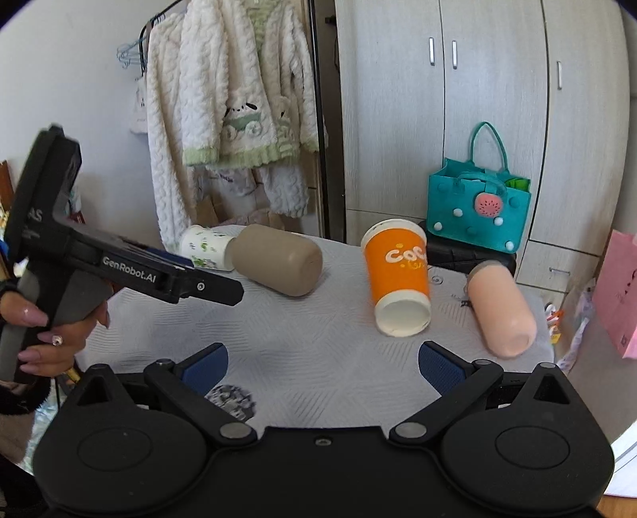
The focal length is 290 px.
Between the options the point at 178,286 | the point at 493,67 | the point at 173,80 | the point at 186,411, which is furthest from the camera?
the point at 173,80

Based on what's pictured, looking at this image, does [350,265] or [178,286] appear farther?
[350,265]

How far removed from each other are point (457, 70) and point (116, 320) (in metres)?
1.05

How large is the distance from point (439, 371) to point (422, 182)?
94.2 centimetres

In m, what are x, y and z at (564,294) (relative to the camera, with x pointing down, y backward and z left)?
(0.064, -0.874, -0.956)

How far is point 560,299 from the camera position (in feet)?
2.92

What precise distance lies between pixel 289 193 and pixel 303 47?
57.4cm

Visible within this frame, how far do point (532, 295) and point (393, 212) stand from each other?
734 millimetres

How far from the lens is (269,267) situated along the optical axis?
35.9cm

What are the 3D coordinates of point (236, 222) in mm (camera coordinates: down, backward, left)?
(-238, -1226, 363)

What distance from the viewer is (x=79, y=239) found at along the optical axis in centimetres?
12.2

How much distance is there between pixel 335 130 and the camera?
1.07m

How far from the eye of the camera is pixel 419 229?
37.0cm

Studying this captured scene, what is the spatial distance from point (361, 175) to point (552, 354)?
0.88 metres

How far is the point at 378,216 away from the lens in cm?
106.7

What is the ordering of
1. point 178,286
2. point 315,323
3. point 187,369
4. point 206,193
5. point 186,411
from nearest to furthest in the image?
point 186,411 < point 187,369 < point 178,286 < point 315,323 < point 206,193

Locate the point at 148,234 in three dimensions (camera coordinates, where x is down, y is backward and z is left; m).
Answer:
(-0.236, -1.390, 0.926)

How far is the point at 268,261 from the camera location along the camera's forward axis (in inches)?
14.08

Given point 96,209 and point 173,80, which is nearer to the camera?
point 173,80

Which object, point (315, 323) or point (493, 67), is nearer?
point (315, 323)

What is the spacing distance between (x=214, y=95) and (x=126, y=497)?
2.709 feet

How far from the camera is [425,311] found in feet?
0.95

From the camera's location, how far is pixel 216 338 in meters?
0.32
